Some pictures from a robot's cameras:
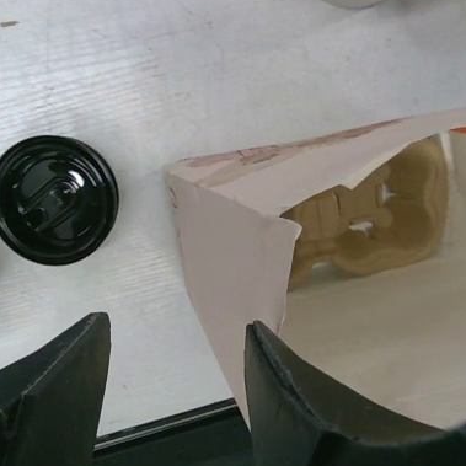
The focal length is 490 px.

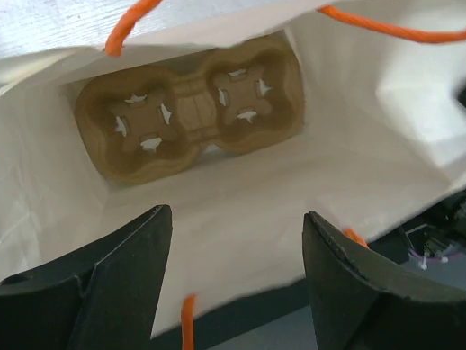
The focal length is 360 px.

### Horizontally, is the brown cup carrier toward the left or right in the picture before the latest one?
Right.

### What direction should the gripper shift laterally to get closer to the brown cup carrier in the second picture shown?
Left.

